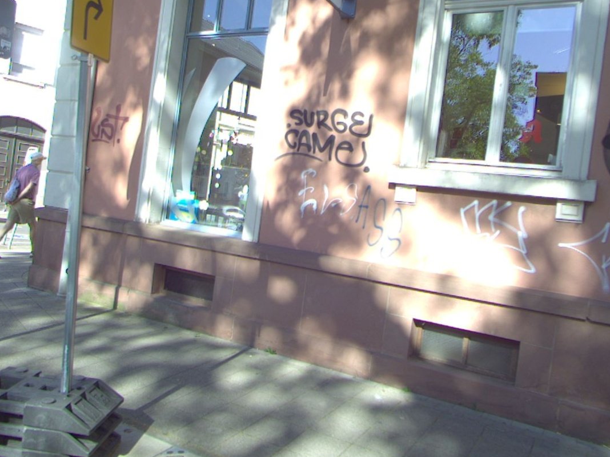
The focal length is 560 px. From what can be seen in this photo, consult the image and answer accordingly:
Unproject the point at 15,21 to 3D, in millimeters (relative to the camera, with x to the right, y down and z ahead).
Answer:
(-2192, -1507, 4180)

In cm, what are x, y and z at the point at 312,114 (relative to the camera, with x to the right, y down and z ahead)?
(6, -97, 494)

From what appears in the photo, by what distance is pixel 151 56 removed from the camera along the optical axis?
587 centimetres

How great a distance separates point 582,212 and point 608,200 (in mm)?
174

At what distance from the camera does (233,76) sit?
18.4 ft

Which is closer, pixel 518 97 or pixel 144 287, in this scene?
pixel 518 97

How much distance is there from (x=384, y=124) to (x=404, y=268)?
1.14 m

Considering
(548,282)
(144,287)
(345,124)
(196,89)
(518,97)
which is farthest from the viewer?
(196,89)

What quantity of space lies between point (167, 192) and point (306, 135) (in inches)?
72.8

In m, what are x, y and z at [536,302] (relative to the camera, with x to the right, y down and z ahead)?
(1.58, 0.49, 3.91)

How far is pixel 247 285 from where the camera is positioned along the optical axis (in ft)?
16.8

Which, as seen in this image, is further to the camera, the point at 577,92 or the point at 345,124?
the point at 345,124

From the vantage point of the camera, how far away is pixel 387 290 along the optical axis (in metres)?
4.50

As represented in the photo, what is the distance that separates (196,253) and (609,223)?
3479 millimetres

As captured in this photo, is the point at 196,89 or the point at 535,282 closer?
the point at 535,282

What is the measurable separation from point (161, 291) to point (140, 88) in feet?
6.80

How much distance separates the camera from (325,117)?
484 centimetres

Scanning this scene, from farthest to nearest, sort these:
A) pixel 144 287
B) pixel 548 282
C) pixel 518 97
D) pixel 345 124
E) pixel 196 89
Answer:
pixel 196 89 → pixel 144 287 → pixel 345 124 → pixel 518 97 → pixel 548 282

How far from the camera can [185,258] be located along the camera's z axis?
17.9 feet

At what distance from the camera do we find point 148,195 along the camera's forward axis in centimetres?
583

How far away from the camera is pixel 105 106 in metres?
6.18

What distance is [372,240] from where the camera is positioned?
4.62 m

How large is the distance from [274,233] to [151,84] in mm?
2128
